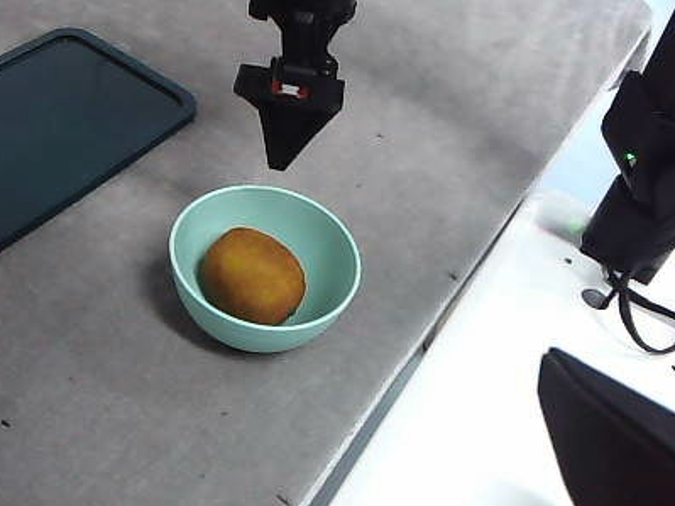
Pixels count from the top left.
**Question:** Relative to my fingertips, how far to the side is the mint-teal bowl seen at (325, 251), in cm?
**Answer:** 4.4 cm right

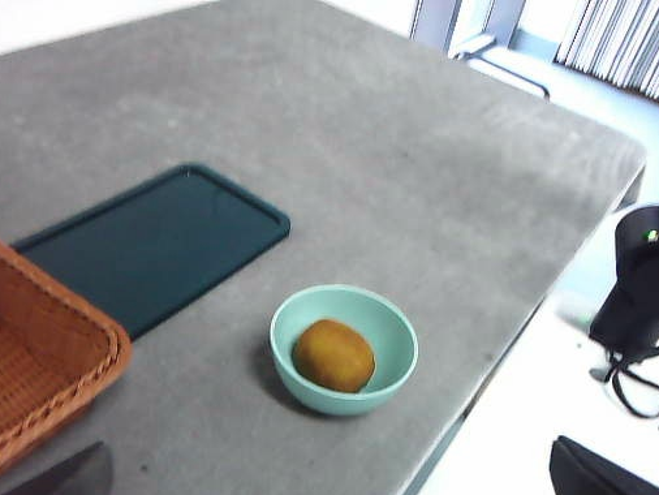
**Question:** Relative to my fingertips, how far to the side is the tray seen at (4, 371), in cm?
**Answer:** 25.2 cm left

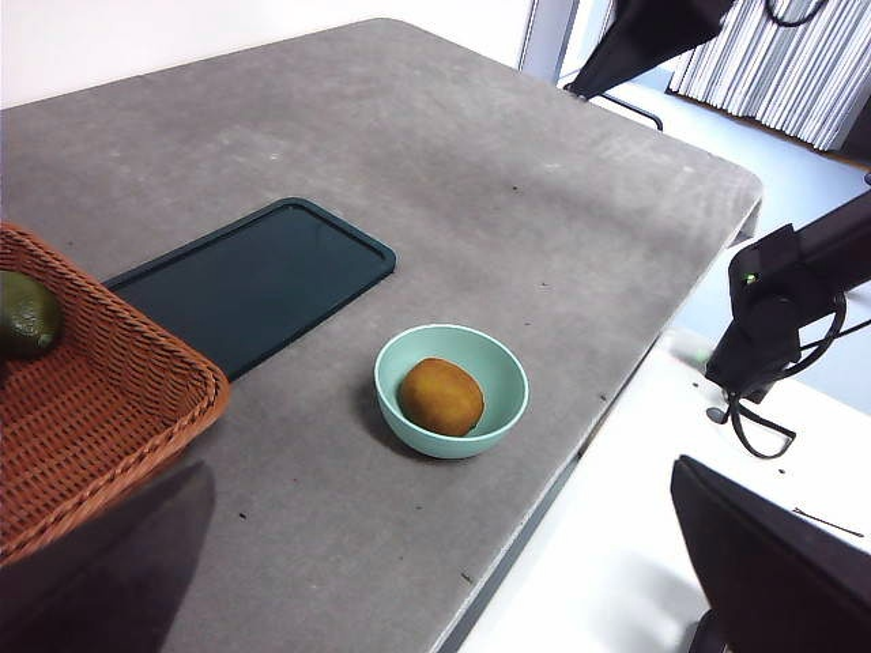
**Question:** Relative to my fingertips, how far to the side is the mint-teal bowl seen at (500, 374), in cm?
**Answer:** 4.4 cm right

